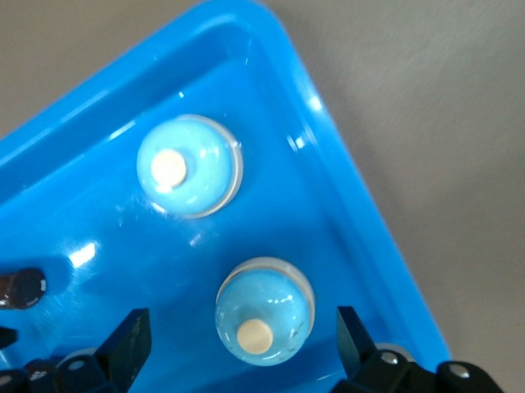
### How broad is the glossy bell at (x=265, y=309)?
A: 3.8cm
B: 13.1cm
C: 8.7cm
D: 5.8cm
D

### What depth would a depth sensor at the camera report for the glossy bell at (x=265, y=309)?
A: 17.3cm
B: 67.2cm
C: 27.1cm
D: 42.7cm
A

